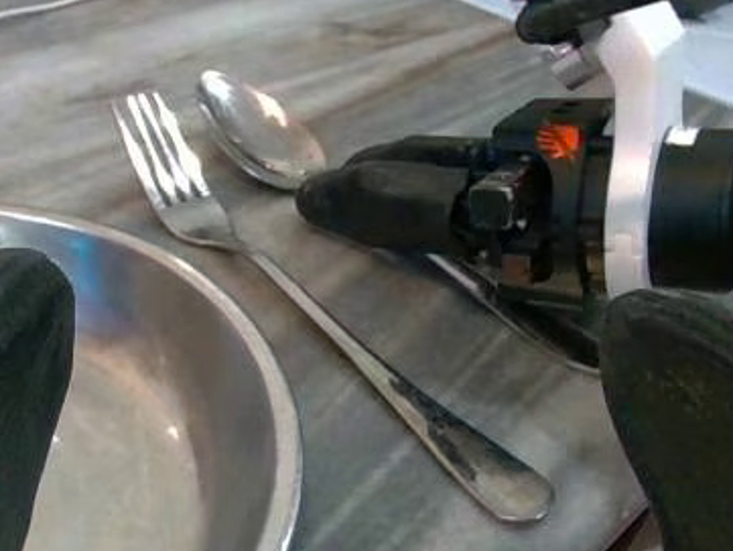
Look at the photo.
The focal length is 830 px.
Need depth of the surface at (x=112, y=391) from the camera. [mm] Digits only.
202
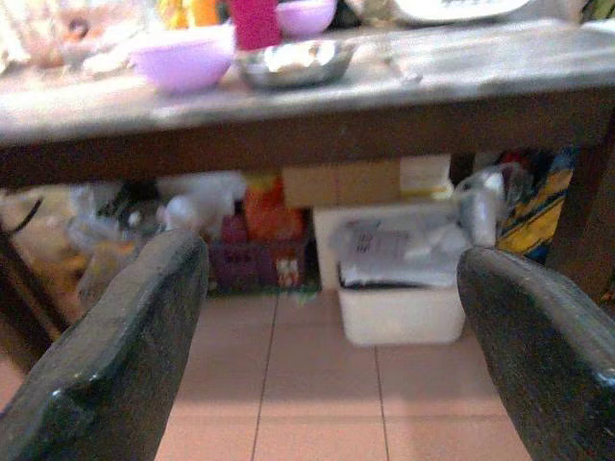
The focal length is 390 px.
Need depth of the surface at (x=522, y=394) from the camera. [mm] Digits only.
75
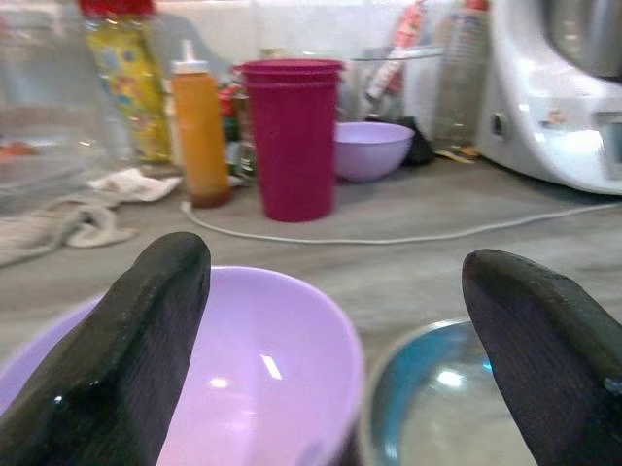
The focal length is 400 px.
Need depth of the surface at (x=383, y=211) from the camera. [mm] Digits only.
455
